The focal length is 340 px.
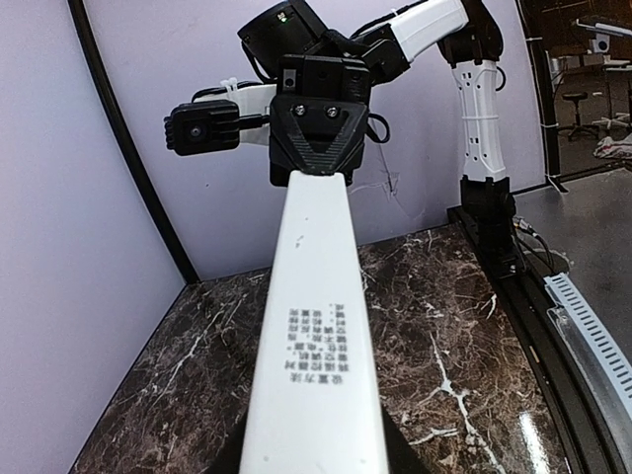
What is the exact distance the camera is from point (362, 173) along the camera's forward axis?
771 millimetres

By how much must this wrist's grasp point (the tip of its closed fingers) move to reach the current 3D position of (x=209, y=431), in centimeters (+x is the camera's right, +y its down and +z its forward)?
(-14.4, 22.4, 32.9)

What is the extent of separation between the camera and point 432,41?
349 mm

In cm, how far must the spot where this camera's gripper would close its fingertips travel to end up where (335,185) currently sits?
10.9

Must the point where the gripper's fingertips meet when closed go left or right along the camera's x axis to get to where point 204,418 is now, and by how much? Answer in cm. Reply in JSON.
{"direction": "left", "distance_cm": 15.8}

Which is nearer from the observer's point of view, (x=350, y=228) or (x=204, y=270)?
(x=350, y=228)

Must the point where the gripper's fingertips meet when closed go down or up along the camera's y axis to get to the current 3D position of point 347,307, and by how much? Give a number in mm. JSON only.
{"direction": "up", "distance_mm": 34}

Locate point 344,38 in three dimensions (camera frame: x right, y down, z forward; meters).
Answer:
(0.034, -0.189, 0.281)

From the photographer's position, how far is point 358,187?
2.584 feet

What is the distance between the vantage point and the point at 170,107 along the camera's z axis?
2.455 ft

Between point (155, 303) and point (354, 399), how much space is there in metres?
0.833

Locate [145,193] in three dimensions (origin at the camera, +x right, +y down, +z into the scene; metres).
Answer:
(-0.439, -0.122, 0.842)

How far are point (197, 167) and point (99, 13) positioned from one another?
1.717 ft

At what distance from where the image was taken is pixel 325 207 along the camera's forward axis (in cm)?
14.5

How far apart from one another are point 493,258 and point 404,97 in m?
0.386

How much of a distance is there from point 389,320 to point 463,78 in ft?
1.310

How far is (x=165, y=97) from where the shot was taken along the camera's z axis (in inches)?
29.03

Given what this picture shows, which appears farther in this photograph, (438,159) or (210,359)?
(438,159)

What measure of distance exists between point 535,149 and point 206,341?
85.6cm

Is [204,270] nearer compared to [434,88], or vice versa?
[434,88]

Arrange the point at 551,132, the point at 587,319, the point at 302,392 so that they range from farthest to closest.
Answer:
the point at 551,132 > the point at 587,319 > the point at 302,392

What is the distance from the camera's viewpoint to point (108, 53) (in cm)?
69.2

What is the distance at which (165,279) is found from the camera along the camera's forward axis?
33.66 inches

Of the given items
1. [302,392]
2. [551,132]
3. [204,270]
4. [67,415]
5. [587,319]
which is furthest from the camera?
[204,270]

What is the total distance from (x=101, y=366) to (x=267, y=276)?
1.397 feet

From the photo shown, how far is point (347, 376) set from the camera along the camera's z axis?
75mm

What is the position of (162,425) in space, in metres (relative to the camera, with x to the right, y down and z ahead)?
(-0.232, 0.297, 0.450)
